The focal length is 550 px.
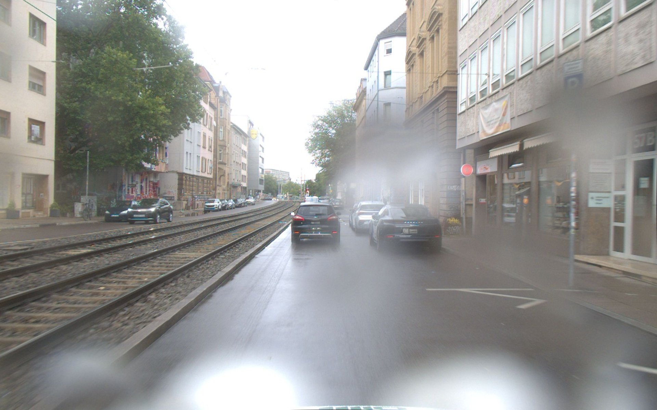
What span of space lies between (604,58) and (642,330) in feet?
22.3

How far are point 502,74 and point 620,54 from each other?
6.97m

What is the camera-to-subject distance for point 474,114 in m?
20.8

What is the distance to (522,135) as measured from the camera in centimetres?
1780

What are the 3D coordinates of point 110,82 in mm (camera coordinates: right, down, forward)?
(-16949, -8664, 41958)

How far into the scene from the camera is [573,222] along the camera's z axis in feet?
49.0

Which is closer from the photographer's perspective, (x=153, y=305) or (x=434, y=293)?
(x=153, y=305)

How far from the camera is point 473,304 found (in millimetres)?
8232

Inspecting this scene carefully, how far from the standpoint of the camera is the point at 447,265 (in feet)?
42.6

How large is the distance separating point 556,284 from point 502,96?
30.2ft

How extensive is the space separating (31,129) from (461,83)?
28.3 meters

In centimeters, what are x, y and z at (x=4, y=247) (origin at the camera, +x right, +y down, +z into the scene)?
(-940, 126, 1575)

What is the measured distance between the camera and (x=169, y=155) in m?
68.8

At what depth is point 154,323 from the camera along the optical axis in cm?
636

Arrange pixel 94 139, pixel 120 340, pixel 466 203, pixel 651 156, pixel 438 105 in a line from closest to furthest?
pixel 120 340 < pixel 651 156 < pixel 466 203 < pixel 438 105 < pixel 94 139

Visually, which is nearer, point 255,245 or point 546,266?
point 546,266

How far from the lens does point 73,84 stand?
49745 mm

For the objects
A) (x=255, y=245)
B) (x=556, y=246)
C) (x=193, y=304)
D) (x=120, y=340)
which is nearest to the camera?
(x=120, y=340)

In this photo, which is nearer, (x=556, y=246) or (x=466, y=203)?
(x=556, y=246)

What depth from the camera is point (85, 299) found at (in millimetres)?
8540

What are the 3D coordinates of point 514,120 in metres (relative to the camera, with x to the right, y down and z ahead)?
(5.44, -2.33, 16.66)

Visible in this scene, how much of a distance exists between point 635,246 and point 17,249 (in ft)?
52.8

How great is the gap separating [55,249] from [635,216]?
15.4 metres
